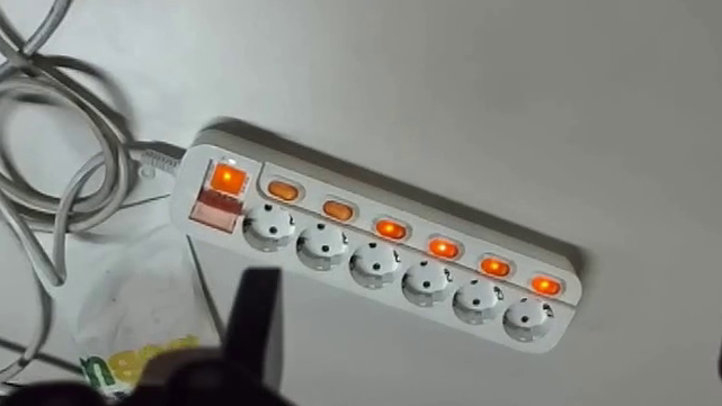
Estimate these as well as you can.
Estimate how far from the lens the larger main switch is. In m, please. 0.594
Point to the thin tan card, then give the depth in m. thin tan card not found
